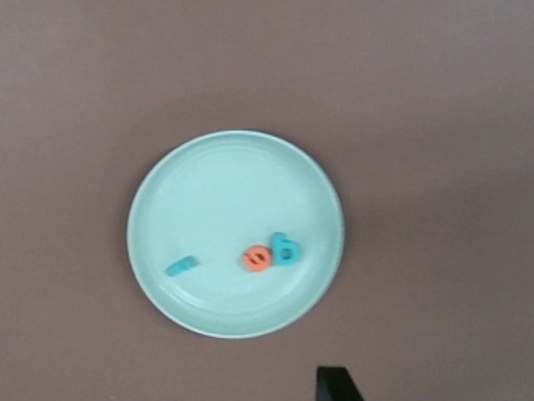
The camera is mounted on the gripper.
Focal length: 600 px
<question>lateral delta fingertips to the green plate @ column 217, row 192</question>
<answer>right by 1.7 inches</answer>
<question>How much farther forward along the gripper's pointing direction is the green plate @ column 217, row 192 than the fingertips?</question>
<answer>15.9 inches</answer>
